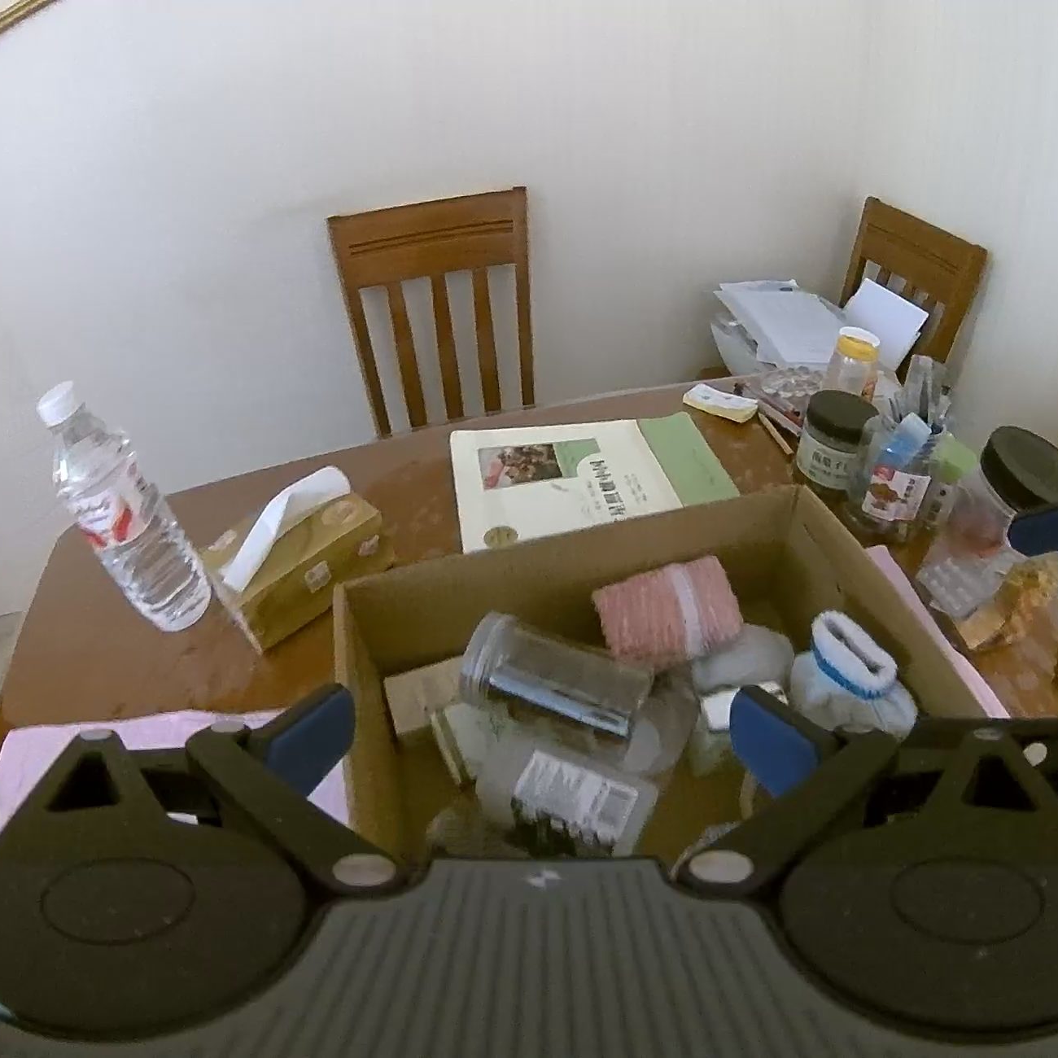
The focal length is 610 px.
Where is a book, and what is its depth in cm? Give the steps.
Position in the image: (574, 484)
Edges: (456, 493), (707, 445)
Size in the image = sqrt((707 - 456)**2 + (493 - 445)**2) = 256 px
Actual size ~ 23.0 cm
Depth = focal length * actual size / size in the image = 610 * 23.0 / 256 = 54.8 cm
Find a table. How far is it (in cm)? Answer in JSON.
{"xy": [102, 652], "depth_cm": 41.2}
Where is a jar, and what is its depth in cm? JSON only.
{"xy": [553, 679], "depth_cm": 28.9}
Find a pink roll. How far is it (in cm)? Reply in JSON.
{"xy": [668, 607], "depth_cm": 33.1}
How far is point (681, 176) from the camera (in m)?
1.08
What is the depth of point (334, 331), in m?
1.13
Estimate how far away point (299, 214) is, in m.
0.96
